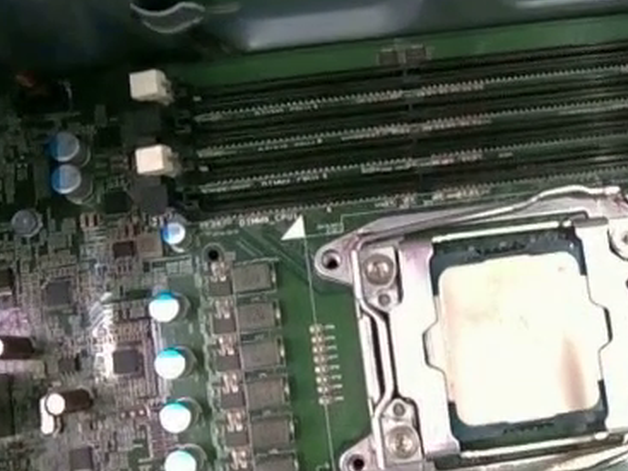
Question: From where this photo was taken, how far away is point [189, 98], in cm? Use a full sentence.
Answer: Point [189, 98] lies at roughly 19.5 cm from the camera.

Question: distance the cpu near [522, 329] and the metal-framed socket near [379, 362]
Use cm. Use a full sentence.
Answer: The actual distance between the cpu near [522, 329] and the metal-framed socket near [379, 362] is close to 3.9 cm.

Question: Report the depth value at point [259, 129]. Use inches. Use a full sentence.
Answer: Point [259, 129] lies at roughly 7.6 in from the camera.

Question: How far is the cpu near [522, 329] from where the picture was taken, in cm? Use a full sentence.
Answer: The camera is separated from the cpu near [522, 329] by 17.5 cm.

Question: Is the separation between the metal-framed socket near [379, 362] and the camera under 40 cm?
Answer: Yep

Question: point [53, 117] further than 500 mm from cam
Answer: Nope

